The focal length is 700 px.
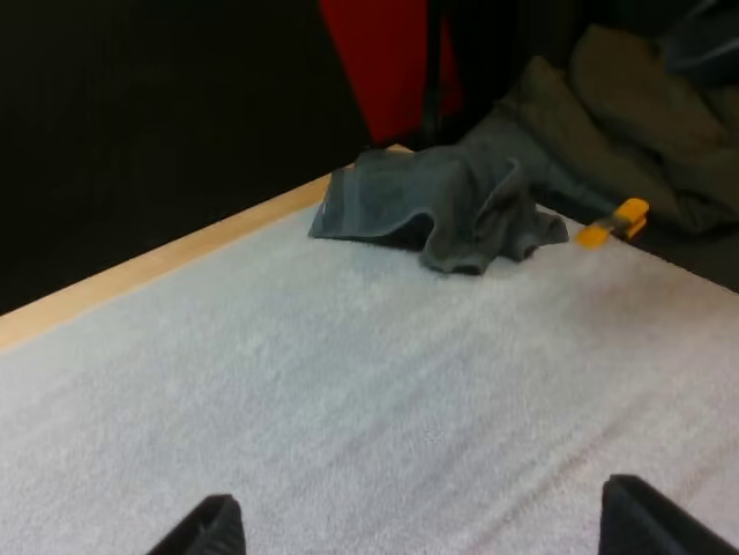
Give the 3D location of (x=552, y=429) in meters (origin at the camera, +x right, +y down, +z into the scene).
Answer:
(0.128, 0.107, 0.539)

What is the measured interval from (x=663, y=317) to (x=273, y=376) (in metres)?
0.355

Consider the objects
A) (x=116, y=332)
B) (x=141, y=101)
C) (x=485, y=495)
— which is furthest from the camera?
(x=141, y=101)

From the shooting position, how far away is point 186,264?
0.725 meters

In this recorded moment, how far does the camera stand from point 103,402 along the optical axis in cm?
57.2

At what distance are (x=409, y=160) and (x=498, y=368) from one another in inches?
11.79

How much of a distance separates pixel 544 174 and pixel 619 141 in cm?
12.8

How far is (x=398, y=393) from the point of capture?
1.873ft

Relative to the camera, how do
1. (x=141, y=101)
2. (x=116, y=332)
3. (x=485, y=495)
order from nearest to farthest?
(x=485, y=495) → (x=116, y=332) → (x=141, y=101)

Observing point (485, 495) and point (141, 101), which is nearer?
point (485, 495)

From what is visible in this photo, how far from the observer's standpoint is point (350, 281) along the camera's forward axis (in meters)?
0.689

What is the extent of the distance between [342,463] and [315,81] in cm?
61.6

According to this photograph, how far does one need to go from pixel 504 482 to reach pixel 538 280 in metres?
0.247

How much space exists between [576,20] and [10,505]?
40.30 inches

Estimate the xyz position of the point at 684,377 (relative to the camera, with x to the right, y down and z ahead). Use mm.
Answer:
(246, 72, 582)

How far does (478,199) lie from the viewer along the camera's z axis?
753mm

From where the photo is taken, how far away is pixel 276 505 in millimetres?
492

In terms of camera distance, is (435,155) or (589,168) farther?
(589,168)

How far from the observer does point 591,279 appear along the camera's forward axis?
692 mm

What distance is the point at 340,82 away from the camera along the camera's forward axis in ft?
3.286

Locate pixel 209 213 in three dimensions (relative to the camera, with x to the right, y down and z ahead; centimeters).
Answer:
(-23.6, -10.3, 95.3)

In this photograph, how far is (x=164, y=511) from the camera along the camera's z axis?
0.489 metres

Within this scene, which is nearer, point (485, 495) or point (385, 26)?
point (485, 495)
